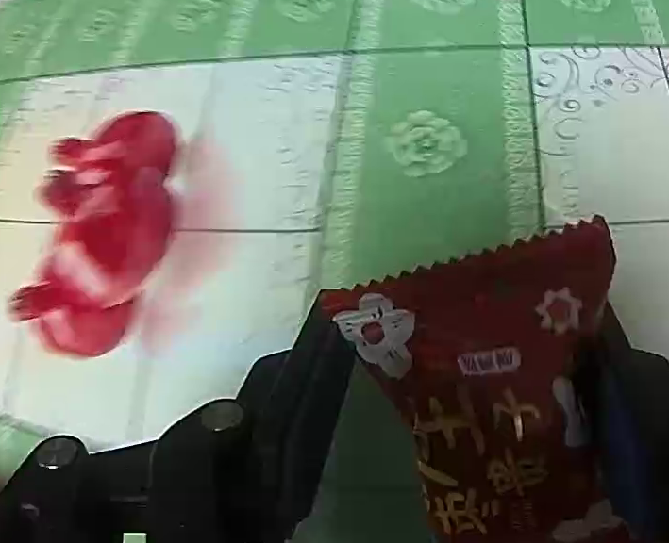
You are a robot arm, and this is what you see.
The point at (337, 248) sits 15.8 cm from the camera.
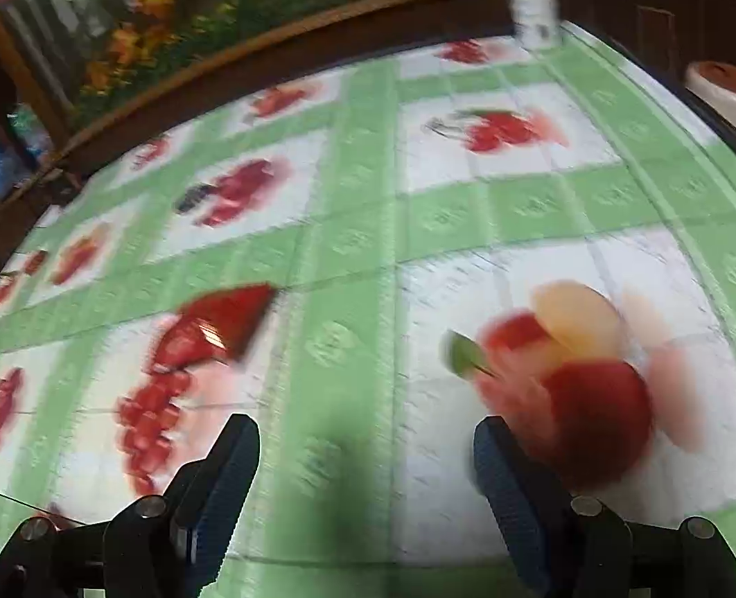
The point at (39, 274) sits 38.7 cm from the camera.
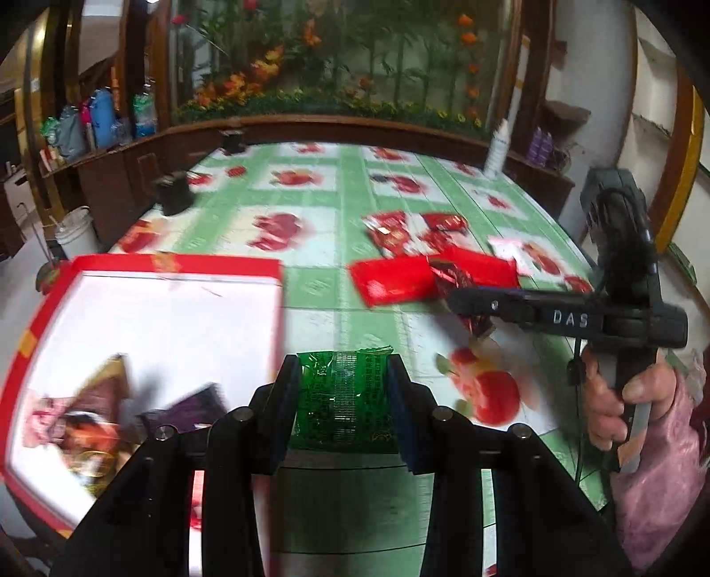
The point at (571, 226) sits 124.9 cm from the camera.
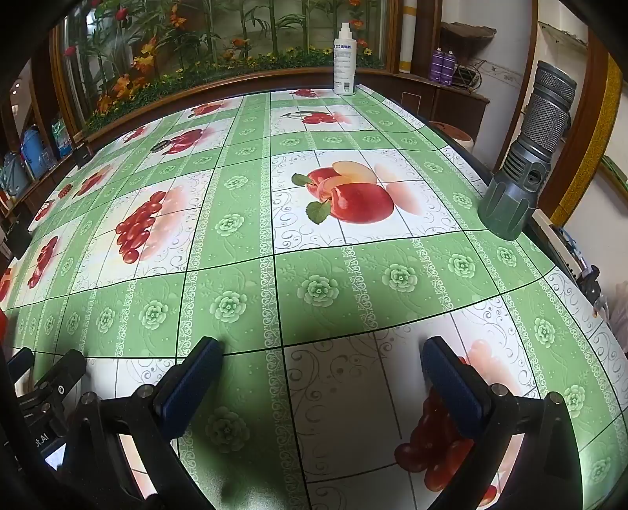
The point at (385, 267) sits 14.1 cm from the camera.
